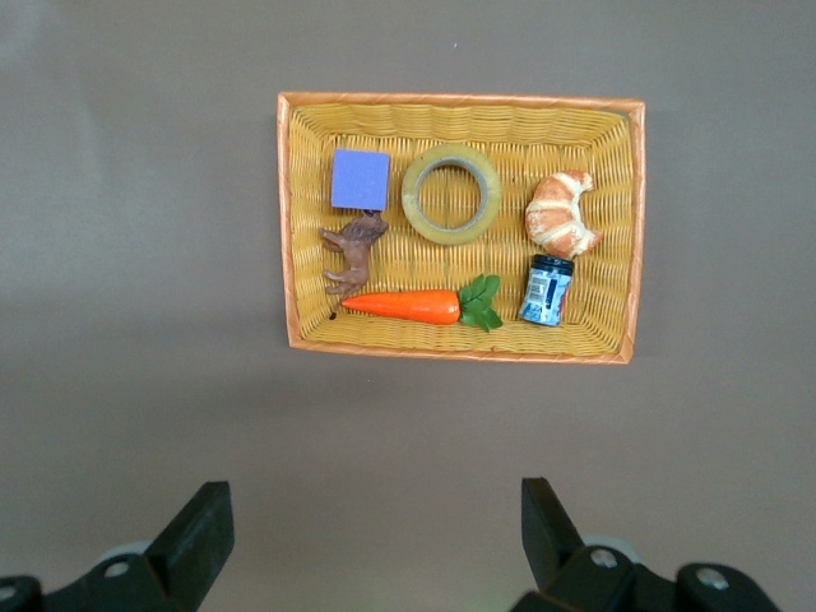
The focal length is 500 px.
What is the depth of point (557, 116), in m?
0.531
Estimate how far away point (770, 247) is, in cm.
59.0
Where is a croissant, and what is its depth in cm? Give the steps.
Pixel: (553, 223)
Opposite edges: (554, 174), (567, 257)
Size in pixels = √((567 − 554)² + (257 − 174)²) = 84 px
Physical size ≈ 9.5 cm
Depth = focal length × physical size / size in pixels = 500 × 9.5 / 84 = 56.5 cm
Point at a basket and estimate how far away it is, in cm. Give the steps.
Pixel: (533, 137)
Opposite edges: (281, 224), (643, 231)
Size in pixels = √((643 − 281)² + (231 − 224)²) = 362 px
Physical size ≈ 39.2 cm
Depth = focal length × physical size / size in pixels = 500 × 39.2 / 362 = 54.1 cm
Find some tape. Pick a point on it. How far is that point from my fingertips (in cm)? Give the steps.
Where the fingertips would meet: pixel (378, 487), depth ≈ 16.4 cm
Tape: pixel (460, 156), depth ≈ 54.6 cm
Forward = object depth − fingertip depth = 54.6 − 16.4 = 38.2 cm
Right of the fingertips ≈ 6.6 cm
Down from the fingertips ≈ -22.8 cm
Total distance = √(forward² + right² + down²) = √(38.2² + 6.6² + (-22.8)²) = 45.0 cm
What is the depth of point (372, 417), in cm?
63.9
